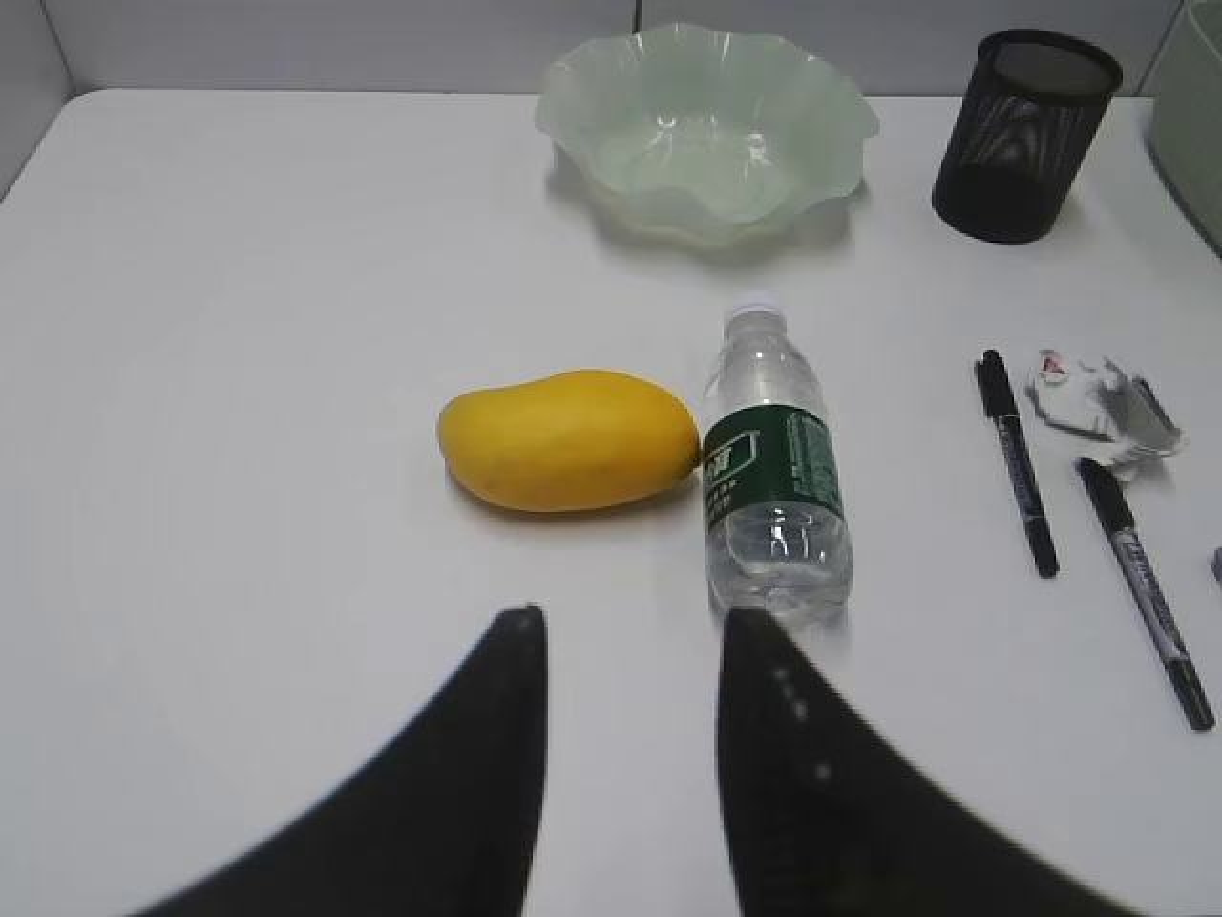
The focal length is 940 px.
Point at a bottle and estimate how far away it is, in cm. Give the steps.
Pixel: (778, 549)
Edge pixels: (704, 464), (834, 458)
Size in the image = sqrt((834 - 704)^2 + (464 - 458)^2) = 130 px
True size ≈ 5.6 cm
Distance from the camera = focal length * true size / size in the image = 940 * 5.6 / 130 = 40.5 cm
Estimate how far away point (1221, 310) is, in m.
0.56
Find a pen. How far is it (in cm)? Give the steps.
Pixel: (1114, 514)
Edge pixels: (1091, 461), (1208, 727)
Size in the image = sqrt((1208 - 1091)^2 + (727 - 461)^2) = 291 px
True size ≈ 13.5 cm
Distance from the camera = focal length * true size / size in the image = 940 * 13.5 / 291 = 43.6 cm
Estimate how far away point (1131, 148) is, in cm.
68.3
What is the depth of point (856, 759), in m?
0.08
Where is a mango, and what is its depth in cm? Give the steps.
Pixel: (587, 438)
Edge pixels: (448, 468), (689, 418)
Size in the image = sqrt((689 - 448)^2 + (468 - 418)^2) = 246 px
True size ≈ 11.1 cm
Distance from the camera = focal length * true size / size in the image = 940 * 11.1 / 246 = 42.4 cm
